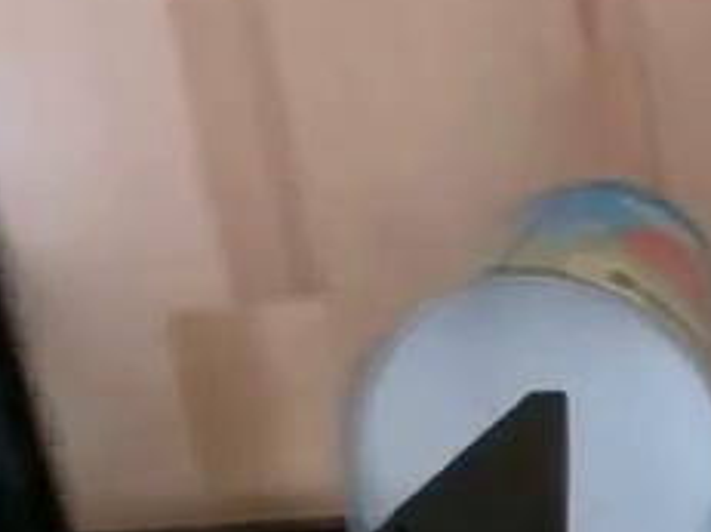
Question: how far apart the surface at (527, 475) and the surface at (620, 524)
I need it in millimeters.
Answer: ~94 millimeters

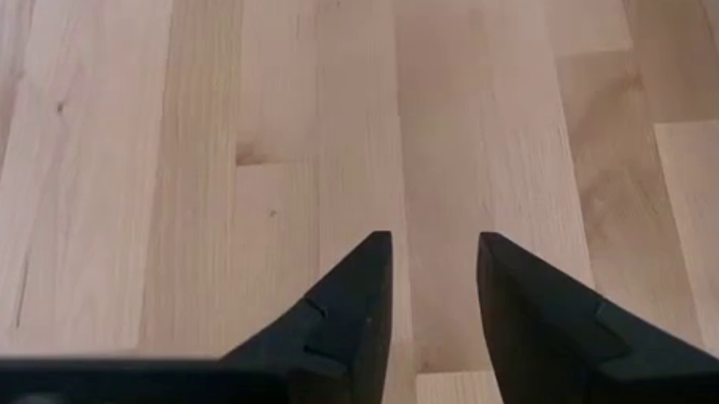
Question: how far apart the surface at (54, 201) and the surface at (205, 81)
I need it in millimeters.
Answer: ~109 millimeters

